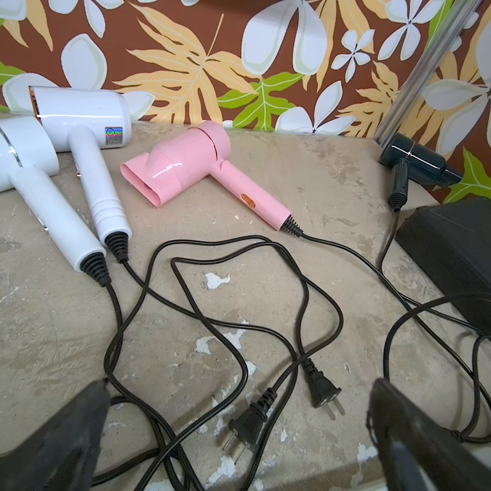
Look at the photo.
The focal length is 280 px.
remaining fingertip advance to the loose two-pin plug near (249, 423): 7.5 centimeters
